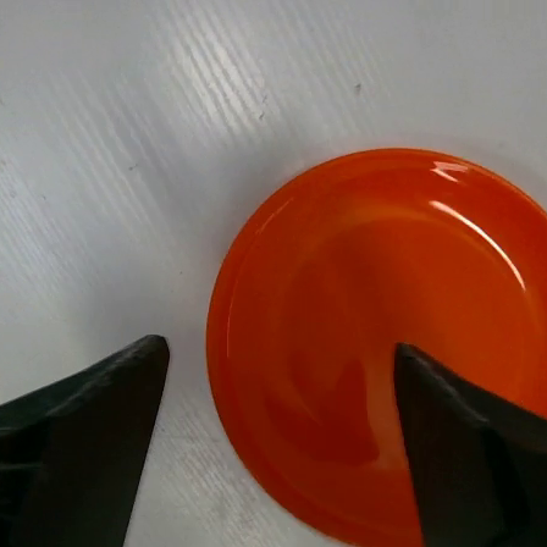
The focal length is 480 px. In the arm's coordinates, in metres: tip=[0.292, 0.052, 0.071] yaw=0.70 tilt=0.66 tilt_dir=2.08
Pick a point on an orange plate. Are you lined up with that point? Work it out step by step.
Orange plate: at (379, 249)
Going straight down, the gripper lands at: (265, 310)
Error right in the picture ~ 0.047 m
Error up in the picture ~ 0.025 m
Picture right, in the arm's axes = (cos(yaw), sin(yaw)) = (cos(0.70), sin(0.70)) = (0.765, 0.644)
Picture up, in the arm's axes = (-sin(yaw), cos(yaw)) = (-0.644, 0.765)
Move = error right * picture right + error up * picture up = 0.047 * (0.765, 0.644) + 0.025 * (-0.644, 0.765) = (0.020, 0.049) m
Goal = tip + move = (0.292, 0.052) + (0.020, 0.049) = (0.312, 0.101) m
Length of the move = sqrt(0.020**2 + 0.049**2) = 0.053 m
Lined up (within 0.02 m)? 0.053 >= 0.02, so no
